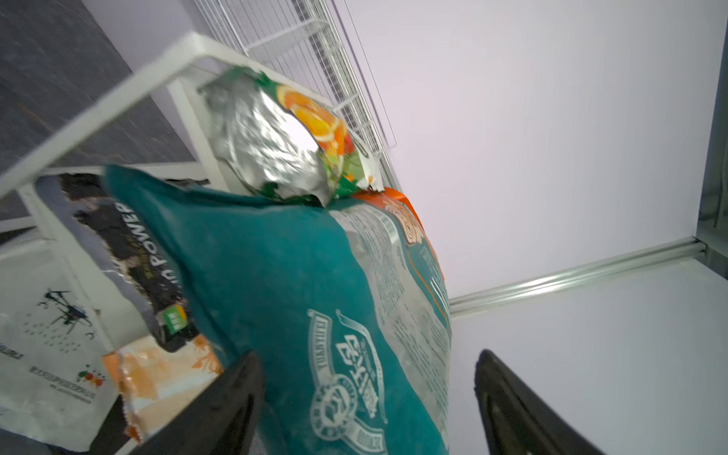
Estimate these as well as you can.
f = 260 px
Estimate the camera's range to the spot at pixel (71, 278). In inches, please. Round it.
Answer:
8
Could you estimate how far the spot at pixel (275, 221) is from the camera (inches)? Round it.
Answer:
5
How far into the scene is the spot at pixel (567, 120), counting from the camera (inches)? Round it.
Answer:
17
Let me know the depth of the spot at pixel (142, 99). In inches, please. Round it.
Answer:
6
What's the camera depth reading for the spot at pixel (396, 344) (inches)? Round it.
Answer:
6
depth from camera for the spot at pixel (564, 73)
In inches, please. Round it.
Answer:
16
Work out how far the spot at pixel (666, 89) is from the camera's viewpoint. In inches, please. Round it.
Answer:
16
